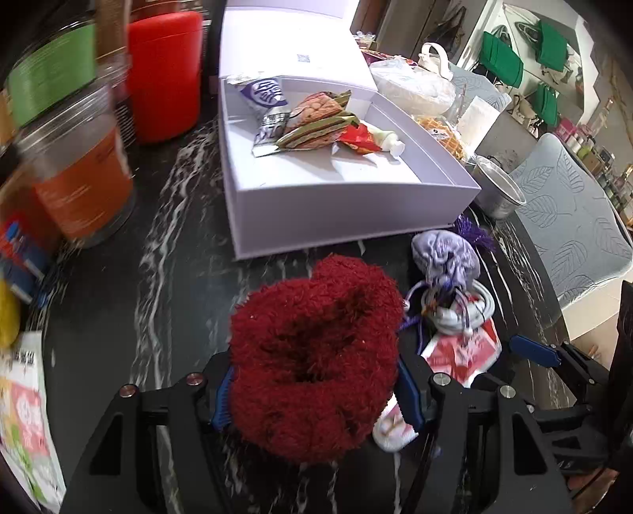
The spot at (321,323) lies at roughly 0.084 m from the camera.
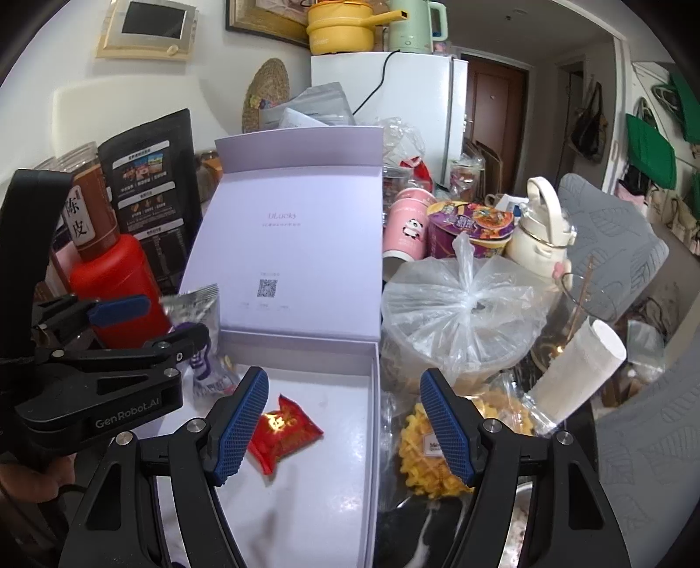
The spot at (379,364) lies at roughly 0.241 m from the camera.
